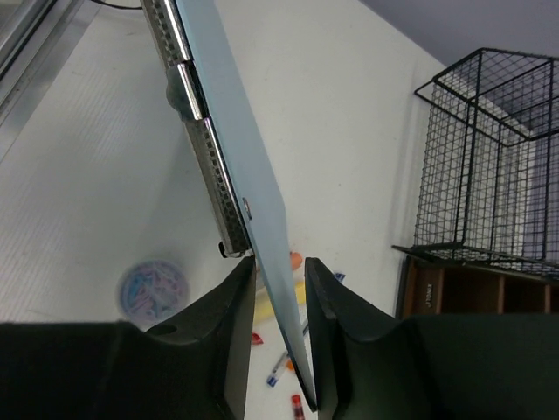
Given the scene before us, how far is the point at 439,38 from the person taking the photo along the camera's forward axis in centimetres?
56.6

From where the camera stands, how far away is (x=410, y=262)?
0.45 m

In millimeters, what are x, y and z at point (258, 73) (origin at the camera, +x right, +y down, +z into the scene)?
(-31, -168, 417)

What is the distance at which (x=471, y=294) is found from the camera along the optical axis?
411 mm

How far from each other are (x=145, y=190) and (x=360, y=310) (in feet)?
1.00

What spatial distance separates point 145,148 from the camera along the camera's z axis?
34.9 centimetres

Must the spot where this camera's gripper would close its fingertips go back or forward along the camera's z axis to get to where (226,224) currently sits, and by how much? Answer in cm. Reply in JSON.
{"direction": "back", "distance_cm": 3.5}

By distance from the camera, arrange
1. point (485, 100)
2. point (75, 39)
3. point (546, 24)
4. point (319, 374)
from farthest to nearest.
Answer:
point (485, 100), point (546, 24), point (75, 39), point (319, 374)

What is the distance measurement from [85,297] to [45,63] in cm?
22.5

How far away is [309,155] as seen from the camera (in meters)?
0.43

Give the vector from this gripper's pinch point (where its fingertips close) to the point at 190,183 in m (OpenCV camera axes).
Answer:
(-0.096, -0.054, 0.214)

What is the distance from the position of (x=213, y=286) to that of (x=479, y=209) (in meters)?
0.43

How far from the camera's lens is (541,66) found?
1.583ft

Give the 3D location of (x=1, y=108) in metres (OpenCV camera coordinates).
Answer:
(-0.253, -0.092, 0.304)

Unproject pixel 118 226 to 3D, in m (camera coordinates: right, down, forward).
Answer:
(-0.159, 0.013, 0.328)

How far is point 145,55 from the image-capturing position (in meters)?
0.36

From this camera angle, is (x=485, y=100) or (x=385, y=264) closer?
(x=385, y=264)

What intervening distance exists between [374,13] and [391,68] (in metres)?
0.09

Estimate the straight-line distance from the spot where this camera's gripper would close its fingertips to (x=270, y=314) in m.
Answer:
0.23

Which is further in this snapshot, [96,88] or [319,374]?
[96,88]

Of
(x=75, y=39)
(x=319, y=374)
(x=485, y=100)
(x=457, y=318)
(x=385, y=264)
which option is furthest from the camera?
(x=485, y=100)

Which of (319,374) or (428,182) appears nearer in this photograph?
(319,374)

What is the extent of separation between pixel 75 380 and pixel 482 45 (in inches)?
27.25

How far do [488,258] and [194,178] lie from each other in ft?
1.11

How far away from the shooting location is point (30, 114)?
31.3 cm

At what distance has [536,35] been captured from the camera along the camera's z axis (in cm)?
51.6

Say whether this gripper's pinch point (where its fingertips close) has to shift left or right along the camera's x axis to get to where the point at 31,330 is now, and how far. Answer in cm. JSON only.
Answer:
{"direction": "left", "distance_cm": 2.3}
